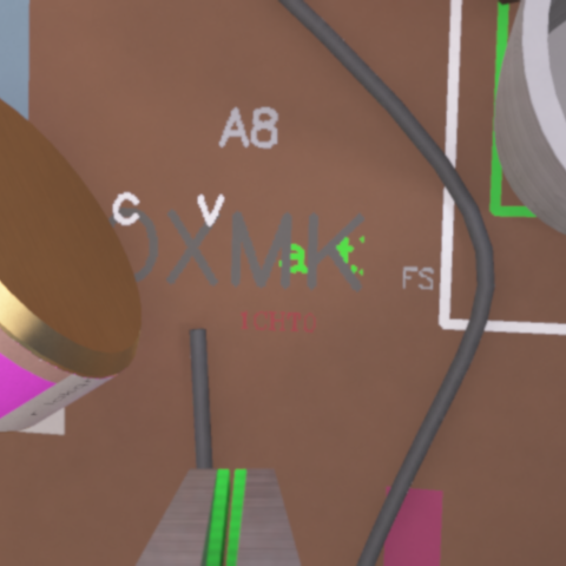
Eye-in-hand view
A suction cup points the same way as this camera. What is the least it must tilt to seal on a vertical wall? 79°.
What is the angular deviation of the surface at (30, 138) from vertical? 0°.
